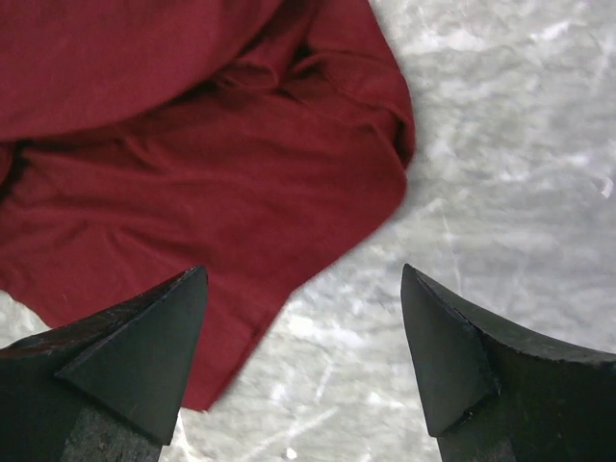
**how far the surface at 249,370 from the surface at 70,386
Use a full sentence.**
The vector from the surface at 249,370 to the surface at 70,386 has a length of 8.3 inches.

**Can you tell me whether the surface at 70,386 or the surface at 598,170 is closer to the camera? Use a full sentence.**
Of the surface at 598,170 and the surface at 70,386, the one nearer the lens is the surface at 70,386.

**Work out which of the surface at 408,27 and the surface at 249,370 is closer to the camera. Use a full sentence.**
Of the surface at 408,27 and the surface at 249,370, nearest the camera position is the surface at 408,27.

